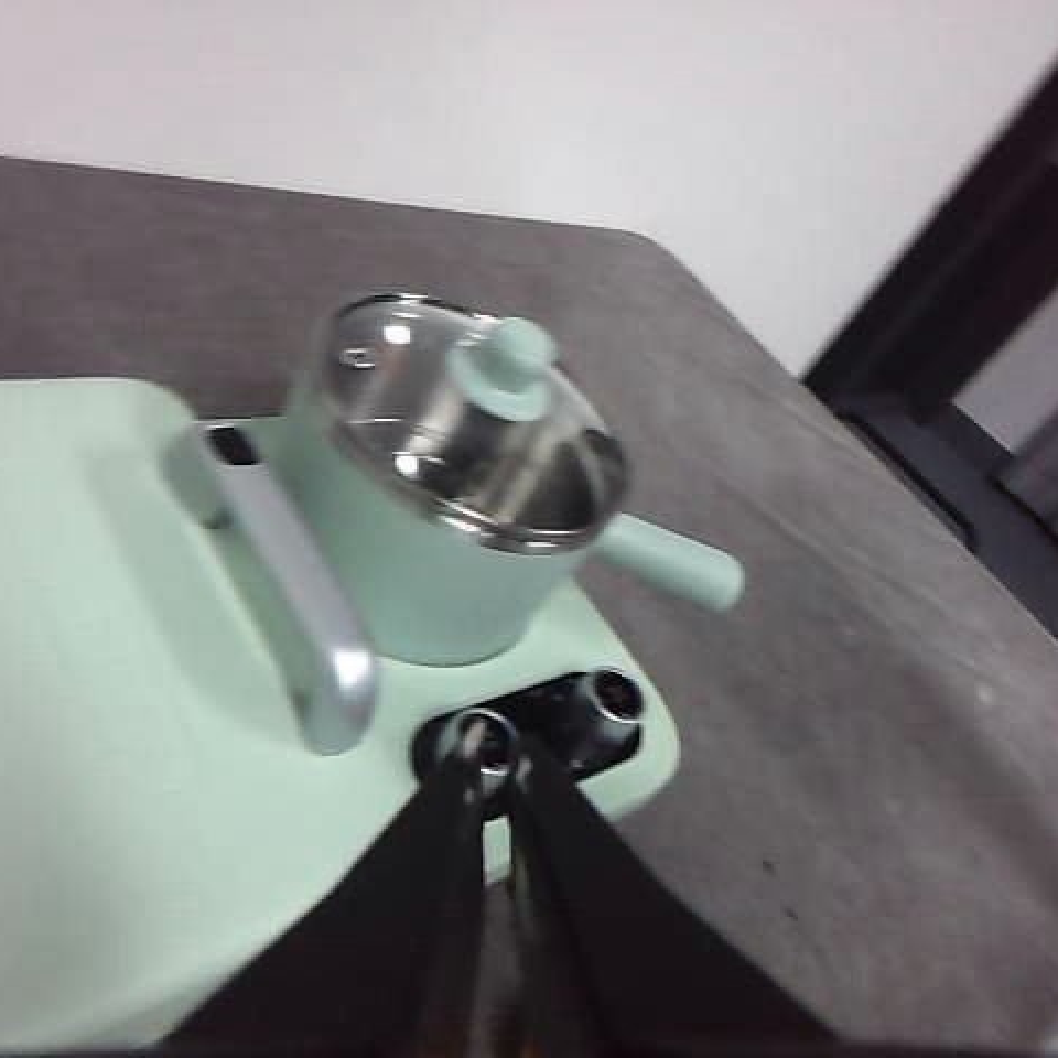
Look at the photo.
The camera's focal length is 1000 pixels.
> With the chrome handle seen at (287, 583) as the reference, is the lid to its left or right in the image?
Right.
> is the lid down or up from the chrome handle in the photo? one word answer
Up.
